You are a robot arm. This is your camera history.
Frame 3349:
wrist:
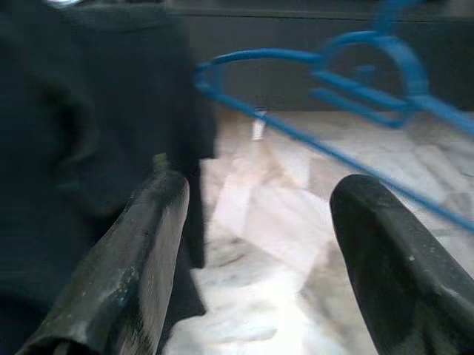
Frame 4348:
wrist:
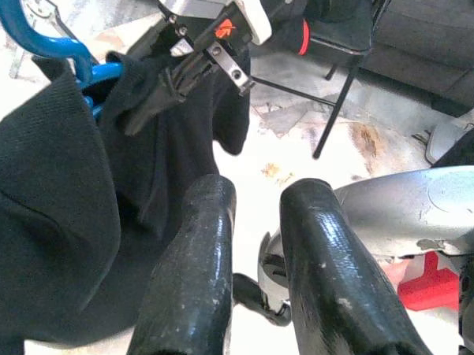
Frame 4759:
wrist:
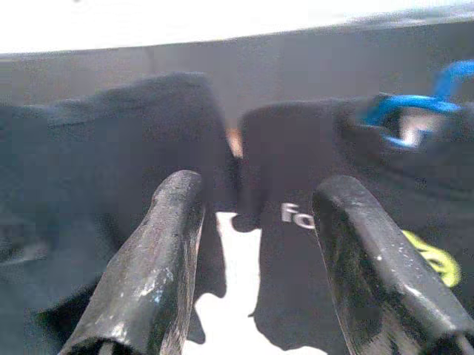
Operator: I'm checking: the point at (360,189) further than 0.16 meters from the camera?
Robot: no
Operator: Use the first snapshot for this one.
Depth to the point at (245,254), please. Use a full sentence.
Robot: Measured from the camera, the point at (245,254) is 0.929 meters away.
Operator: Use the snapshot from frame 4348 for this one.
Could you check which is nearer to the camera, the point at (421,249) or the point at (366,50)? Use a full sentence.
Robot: In the comparison between the point at (421,249) and the point at (366,50), the closer to the camera is the point at (421,249).
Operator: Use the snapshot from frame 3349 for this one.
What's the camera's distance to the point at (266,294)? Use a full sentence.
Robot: The distance between the lens and the point at (266,294) is 0.844 meters.
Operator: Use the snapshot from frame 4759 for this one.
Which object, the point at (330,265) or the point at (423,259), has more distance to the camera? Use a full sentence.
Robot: In terms of distance to the camera, between the point at (330,265) and the point at (423,259) the larger belongs to the point at (330,265).
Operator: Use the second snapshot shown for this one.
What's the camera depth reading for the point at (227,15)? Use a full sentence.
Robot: The point at (227,15) sits 0.215 meters from the camera.
